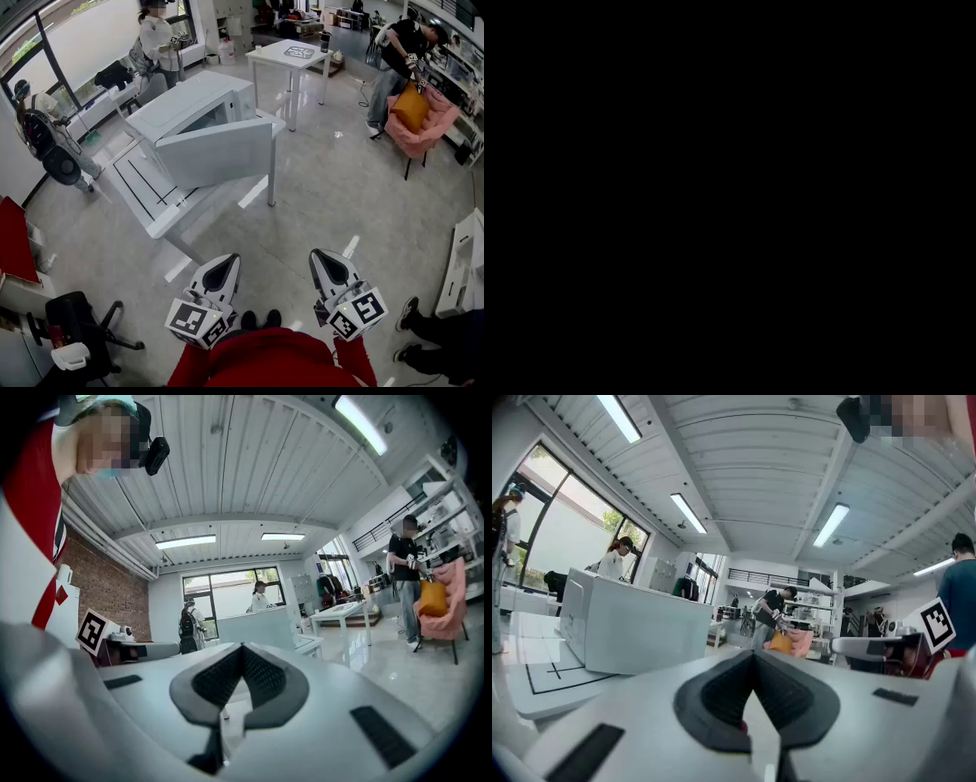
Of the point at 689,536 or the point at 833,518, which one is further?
the point at 689,536

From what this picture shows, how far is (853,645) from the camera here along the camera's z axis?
130 mm

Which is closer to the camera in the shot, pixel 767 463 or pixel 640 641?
pixel 640 641

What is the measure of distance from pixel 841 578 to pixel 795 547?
176.5 cm

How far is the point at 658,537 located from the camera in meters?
3.642

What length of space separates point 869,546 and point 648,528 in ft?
18.863

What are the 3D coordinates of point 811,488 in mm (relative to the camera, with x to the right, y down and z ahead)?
(1125, -1506, 1561)

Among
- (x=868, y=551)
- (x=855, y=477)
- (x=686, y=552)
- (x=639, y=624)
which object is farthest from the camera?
(x=686, y=552)

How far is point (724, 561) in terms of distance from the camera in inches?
201.29

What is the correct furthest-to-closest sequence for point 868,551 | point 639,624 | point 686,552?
point 686,552 → point 868,551 → point 639,624

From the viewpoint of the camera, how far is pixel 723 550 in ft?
13.895

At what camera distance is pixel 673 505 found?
104.86 inches

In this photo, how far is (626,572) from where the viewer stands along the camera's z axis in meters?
3.183

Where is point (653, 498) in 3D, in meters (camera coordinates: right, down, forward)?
(-1.816, -1.942, 2.503)

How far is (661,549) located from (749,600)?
345.2cm

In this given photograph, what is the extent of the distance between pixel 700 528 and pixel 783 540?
2054 millimetres

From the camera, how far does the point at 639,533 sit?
325.3 cm

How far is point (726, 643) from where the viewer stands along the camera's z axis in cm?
349.9

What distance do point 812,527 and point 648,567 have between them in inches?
152.06

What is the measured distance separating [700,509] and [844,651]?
128.08 inches

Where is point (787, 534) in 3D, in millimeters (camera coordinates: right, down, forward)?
(1240, -1300, 2946)

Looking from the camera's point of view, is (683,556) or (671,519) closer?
(671,519)

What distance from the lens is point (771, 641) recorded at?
2.020m
